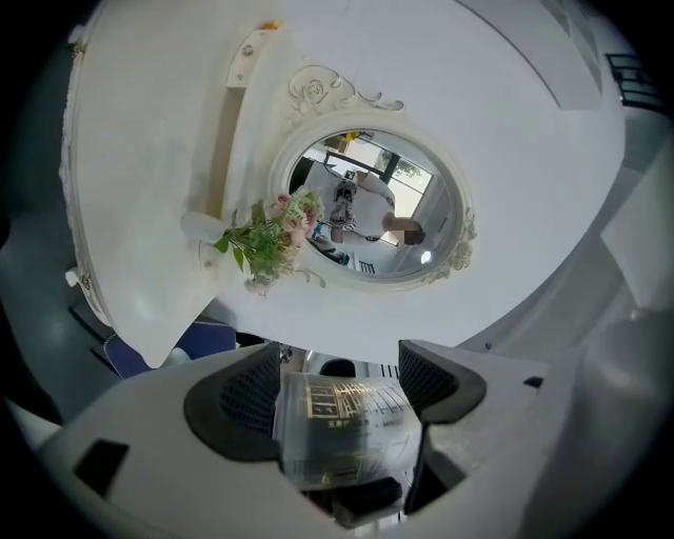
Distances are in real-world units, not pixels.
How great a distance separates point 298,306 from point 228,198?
1.639ft

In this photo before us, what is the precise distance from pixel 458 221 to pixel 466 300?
17.03 inches

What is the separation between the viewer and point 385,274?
60.2 centimetres

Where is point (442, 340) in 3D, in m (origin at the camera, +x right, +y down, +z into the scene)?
(0.666, 0.462, 0.859)

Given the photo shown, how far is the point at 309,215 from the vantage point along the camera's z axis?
56.1 cm

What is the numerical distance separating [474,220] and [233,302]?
1060 millimetres

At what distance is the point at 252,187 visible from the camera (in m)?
0.397

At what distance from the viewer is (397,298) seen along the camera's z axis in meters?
0.628

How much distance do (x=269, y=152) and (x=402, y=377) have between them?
20.60 inches

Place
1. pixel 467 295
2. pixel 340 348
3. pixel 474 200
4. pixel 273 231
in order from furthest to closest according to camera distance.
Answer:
1. pixel 340 348
2. pixel 467 295
3. pixel 474 200
4. pixel 273 231

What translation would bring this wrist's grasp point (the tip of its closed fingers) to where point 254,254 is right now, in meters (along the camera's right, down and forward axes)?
(-0.192, -0.085, 0.214)

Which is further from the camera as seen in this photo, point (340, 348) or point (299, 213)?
point (340, 348)

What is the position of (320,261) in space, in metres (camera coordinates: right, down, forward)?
(-0.061, -0.023, 0.543)

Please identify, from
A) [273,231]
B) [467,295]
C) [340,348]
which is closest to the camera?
[273,231]

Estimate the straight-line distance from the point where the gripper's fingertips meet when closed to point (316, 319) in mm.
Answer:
651

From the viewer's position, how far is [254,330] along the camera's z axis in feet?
2.643

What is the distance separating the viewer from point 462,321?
2.475 ft

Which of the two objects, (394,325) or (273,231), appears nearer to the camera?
(273,231)

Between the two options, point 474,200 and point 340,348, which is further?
point 340,348

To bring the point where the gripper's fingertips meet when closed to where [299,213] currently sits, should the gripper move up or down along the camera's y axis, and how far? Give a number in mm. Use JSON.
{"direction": "up", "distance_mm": 175}

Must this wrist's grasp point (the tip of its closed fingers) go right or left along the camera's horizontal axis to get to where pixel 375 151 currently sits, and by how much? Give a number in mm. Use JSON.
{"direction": "right", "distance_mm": 106}

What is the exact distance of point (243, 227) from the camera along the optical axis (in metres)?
0.309

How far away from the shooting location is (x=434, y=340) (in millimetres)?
848

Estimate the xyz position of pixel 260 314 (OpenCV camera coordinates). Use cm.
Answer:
(-38.4, 22.7, 72.5)

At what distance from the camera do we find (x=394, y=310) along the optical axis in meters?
0.671

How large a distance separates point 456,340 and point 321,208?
1173 mm

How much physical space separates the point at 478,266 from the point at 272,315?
37.57 inches
